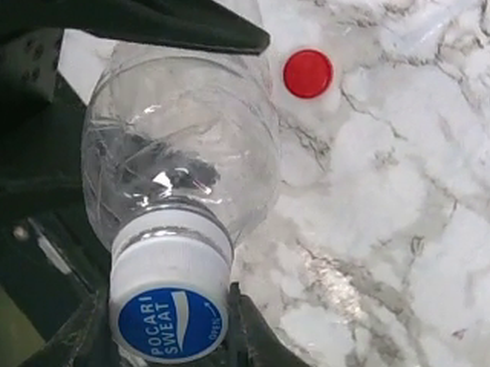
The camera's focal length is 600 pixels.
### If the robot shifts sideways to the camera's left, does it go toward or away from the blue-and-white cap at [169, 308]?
Toward.

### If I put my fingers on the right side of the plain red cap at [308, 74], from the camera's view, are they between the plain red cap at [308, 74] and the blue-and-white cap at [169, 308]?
No.

